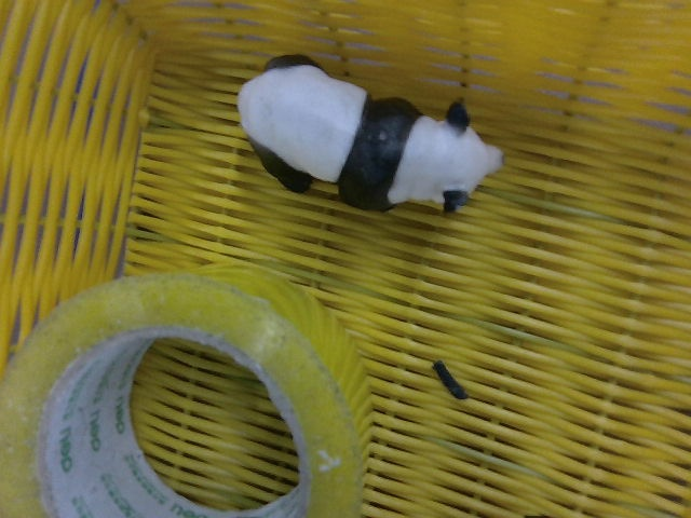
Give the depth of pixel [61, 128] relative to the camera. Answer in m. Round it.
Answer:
Roughly 0.17 metres
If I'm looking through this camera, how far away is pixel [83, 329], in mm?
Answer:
Roughly 147 millimetres
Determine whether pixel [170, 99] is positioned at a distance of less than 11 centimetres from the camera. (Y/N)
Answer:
N
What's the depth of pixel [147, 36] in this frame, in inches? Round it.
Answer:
Roughly 7 inches
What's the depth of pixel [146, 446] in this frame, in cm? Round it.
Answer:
Roughly 20 centimetres
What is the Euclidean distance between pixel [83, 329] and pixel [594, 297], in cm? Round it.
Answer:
Roughly 17 centimetres
